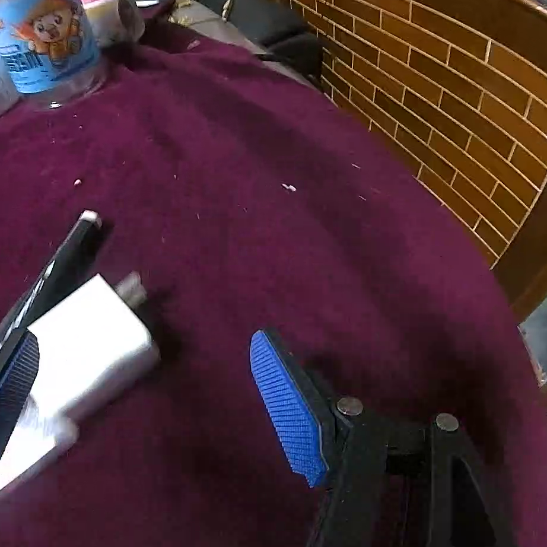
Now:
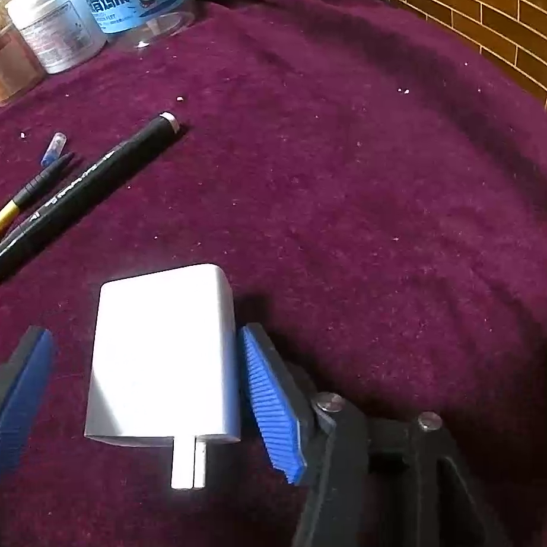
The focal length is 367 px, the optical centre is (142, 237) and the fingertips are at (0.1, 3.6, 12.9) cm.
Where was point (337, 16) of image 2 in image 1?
[240, 99]
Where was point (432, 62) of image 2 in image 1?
[323, 163]
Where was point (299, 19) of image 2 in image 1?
[203, 95]
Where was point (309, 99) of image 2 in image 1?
[195, 195]
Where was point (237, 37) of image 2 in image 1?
[140, 113]
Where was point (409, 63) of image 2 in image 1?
[299, 160]
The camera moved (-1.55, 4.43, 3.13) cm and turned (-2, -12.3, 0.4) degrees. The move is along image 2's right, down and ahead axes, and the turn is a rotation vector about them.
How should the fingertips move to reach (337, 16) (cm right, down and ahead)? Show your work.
In image 1: (240, 99)
Lens distortion: too large to triangulate
Depth by eye ~ 19.5 cm
Right of the camera ~ 13.6 cm
Down from the camera ~ -15.4 cm
From the fingertips = (right, down, depth) - fingertips = (13.6, -15.4, 19.5) - (0.1, 3.6, 12.9) = (13.5, -19.0, 6.6) cm
Between the fingers? no
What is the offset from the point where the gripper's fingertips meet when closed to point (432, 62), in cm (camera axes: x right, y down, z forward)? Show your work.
In image 1: (323, 163)
Lens distortion: too large to triangulate
Depth by eye ~ 13.7 cm
Right of the camera ~ 16.0 cm
Down from the camera ~ -9.6 cm
From the fingertips = (right, down, depth) - fingertips = (16.0, -9.6, 13.7) - (0.1, 3.6, 12.9) = (15.9, -13.2, 0.8) cm
Between the fingers? no
